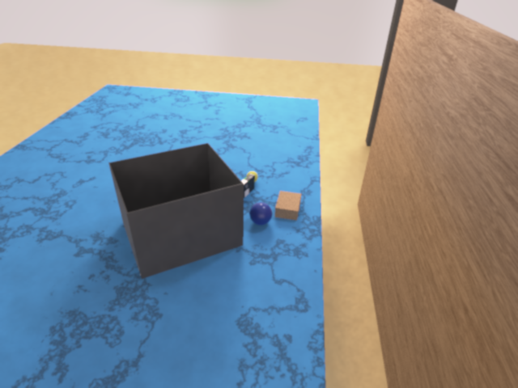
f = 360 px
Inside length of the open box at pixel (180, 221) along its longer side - 269 millimeters
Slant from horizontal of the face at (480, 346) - 90 deg
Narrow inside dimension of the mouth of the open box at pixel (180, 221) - 233 millimeters
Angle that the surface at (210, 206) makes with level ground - 90 deg
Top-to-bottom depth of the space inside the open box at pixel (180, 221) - 200 millimeters
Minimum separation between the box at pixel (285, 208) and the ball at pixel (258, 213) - 17 millimeters
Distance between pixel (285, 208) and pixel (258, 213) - 97 millimeters
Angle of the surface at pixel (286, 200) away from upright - 90 deg
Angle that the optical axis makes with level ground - 35 deg
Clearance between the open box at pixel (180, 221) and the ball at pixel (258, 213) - 55 millimeters
